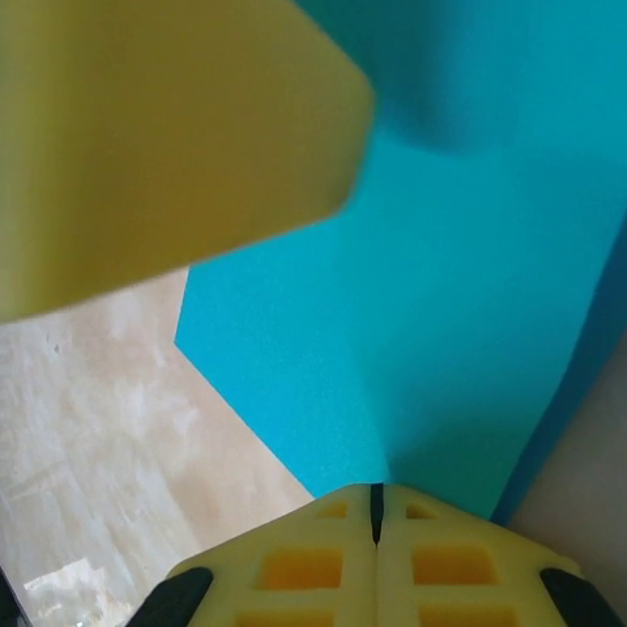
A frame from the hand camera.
TCP to the teal paper sheet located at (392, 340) along tool axis: 0.3 inches
TCP aim correction toward the teal paper sheet: right: 0.1 inches and up: 1.2 inches
